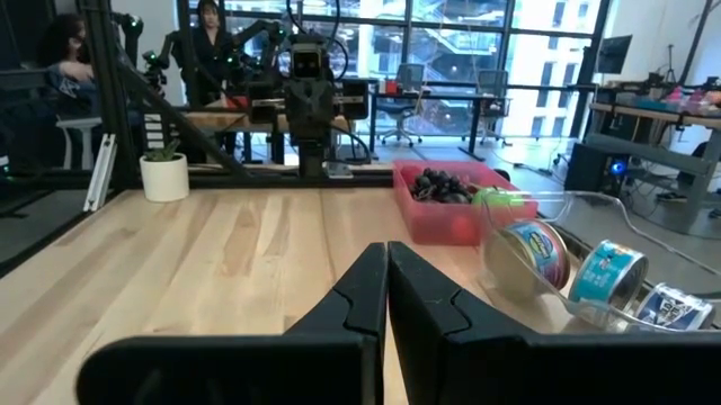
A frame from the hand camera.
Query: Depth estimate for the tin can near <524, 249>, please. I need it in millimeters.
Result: about 386 millimeters
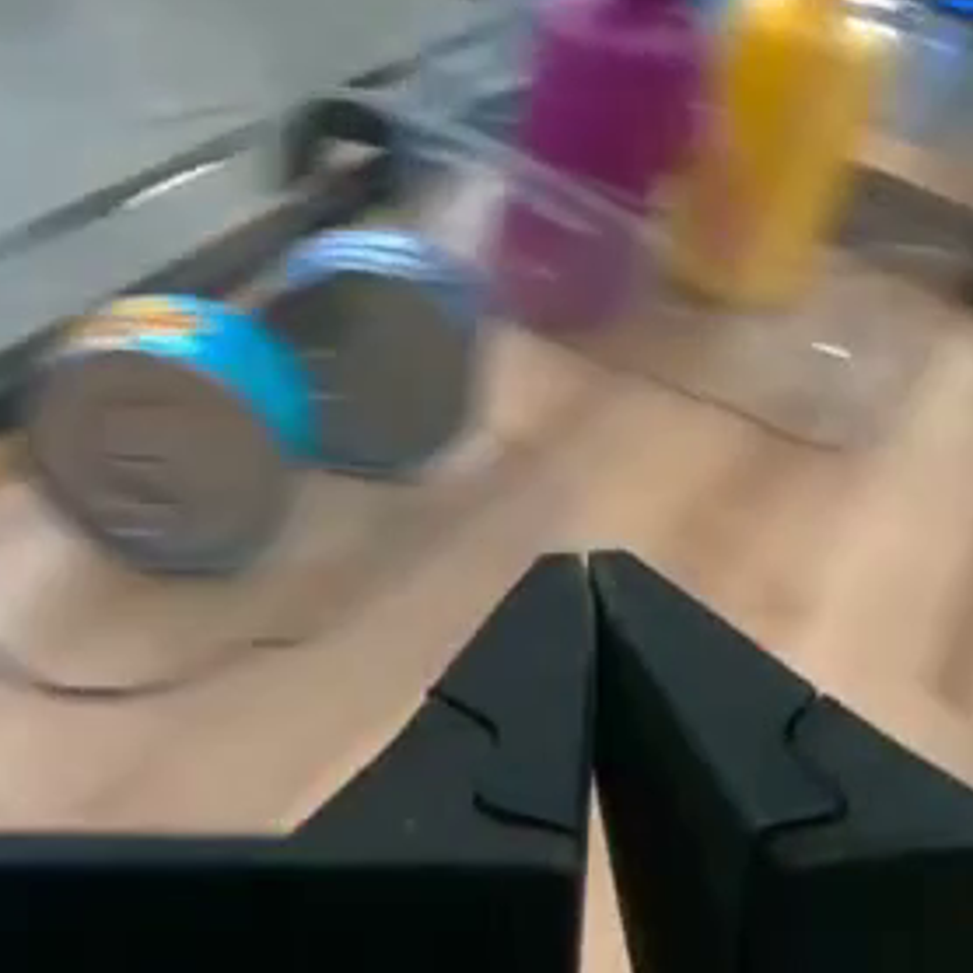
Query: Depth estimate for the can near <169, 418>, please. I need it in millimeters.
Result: about 337 millimeters
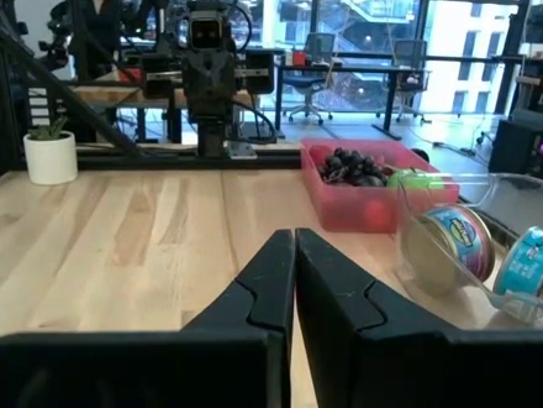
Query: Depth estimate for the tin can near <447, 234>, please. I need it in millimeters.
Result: about 386 millimeters
